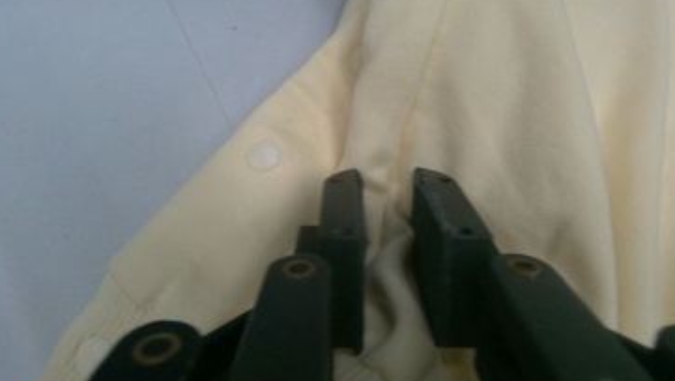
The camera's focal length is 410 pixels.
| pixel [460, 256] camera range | 7.3 cm. |
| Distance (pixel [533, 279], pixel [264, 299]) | 4.3 cm. |
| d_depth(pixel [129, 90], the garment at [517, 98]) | 3.9 cm. |
